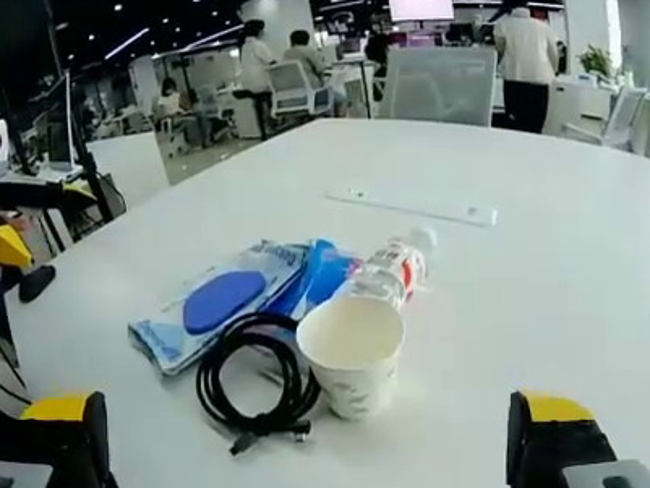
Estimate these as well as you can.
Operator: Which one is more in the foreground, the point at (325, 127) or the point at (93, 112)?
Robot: point at (325, 127)
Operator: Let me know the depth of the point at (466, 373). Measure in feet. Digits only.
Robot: 0.9
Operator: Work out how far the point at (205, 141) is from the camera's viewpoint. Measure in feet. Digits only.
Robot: 14.7
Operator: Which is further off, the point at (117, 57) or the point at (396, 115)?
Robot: point at (117, 57)
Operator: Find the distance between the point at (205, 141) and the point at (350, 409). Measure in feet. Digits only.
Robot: 15.9
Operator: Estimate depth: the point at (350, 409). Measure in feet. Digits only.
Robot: 0.8
